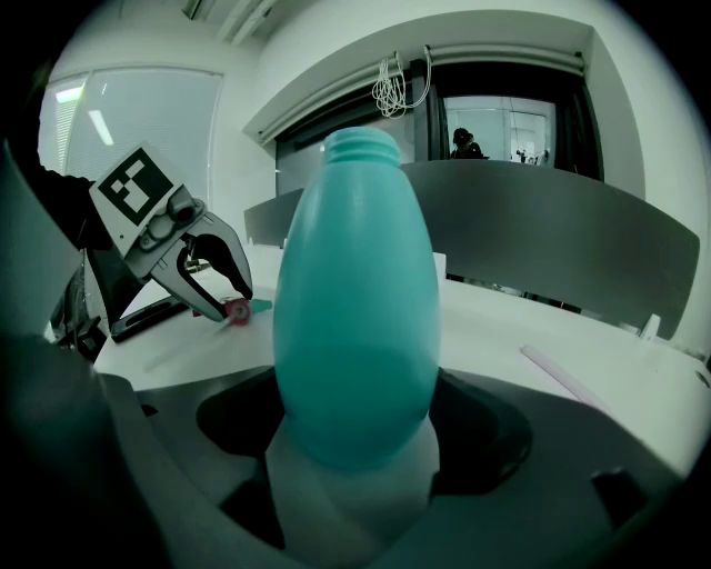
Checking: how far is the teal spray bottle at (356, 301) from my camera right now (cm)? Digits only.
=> 5.1
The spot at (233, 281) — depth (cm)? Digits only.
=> 18.3
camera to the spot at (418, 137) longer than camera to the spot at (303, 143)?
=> no
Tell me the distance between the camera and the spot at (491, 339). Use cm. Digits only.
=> 15.9
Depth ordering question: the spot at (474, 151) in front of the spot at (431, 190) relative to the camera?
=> no
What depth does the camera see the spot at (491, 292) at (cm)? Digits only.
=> 28.0
